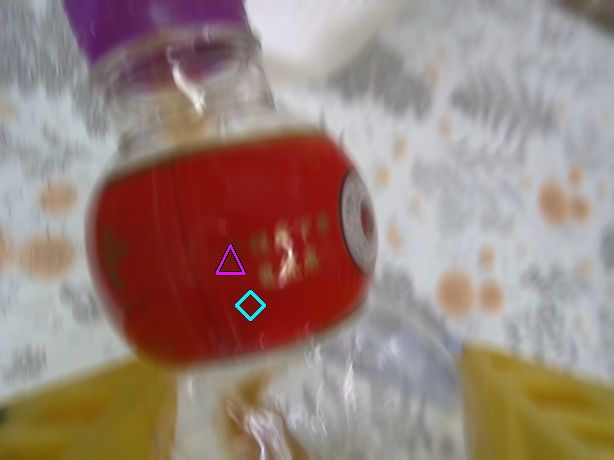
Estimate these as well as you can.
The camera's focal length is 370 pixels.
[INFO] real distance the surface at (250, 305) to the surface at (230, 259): 1 centimetre
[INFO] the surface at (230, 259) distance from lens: 7 centimetres
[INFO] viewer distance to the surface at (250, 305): 7 centimetres
